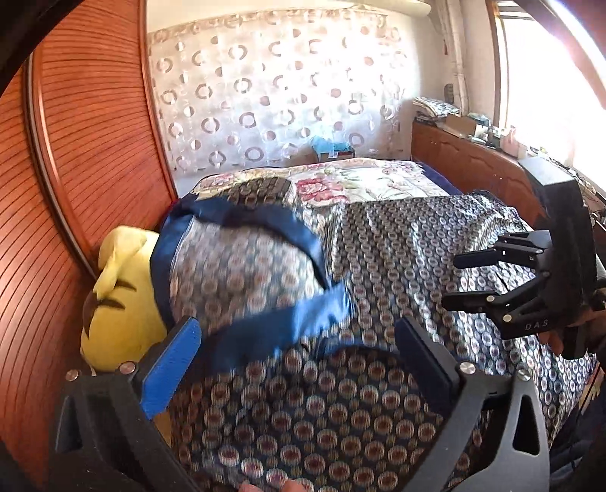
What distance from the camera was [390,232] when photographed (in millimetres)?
333

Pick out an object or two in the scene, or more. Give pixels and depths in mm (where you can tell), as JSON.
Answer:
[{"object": "patterned curtain", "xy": [273, 95], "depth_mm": 1572}, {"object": "yellow plush toy", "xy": [121, 295], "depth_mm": 367}, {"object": "floral quilt", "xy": [360, 182], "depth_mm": 1124}, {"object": "ribbed wooden wardrobe doors", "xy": [83, 159]}, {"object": "shopping bag", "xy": [246, 273], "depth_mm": 196}, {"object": "cluttered wooden cabinet", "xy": [462, 148], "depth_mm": 1327}]

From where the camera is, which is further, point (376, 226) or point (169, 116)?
point (169, 116)

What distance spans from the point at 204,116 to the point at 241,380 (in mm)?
2012

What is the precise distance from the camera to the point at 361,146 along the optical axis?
191.6 centimetres

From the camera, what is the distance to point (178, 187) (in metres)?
1.930

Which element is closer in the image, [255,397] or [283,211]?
[255,397]

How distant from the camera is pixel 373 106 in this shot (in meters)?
1.684

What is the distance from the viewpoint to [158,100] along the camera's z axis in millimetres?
1389

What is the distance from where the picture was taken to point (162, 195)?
3.160 ft

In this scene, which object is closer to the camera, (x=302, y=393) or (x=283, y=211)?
(x=302, y=393)

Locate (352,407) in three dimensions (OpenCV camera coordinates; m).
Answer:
(0.044, 0.120, 0.152)

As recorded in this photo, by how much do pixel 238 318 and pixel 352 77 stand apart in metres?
2.101

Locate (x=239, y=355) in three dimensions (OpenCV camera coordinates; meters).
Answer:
(-0.045, 0.081, 0.171)

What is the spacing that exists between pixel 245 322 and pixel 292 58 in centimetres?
201.0

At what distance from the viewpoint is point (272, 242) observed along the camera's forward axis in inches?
8.63

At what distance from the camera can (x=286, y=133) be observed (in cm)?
180.0

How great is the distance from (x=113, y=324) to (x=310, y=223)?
398 millimetres
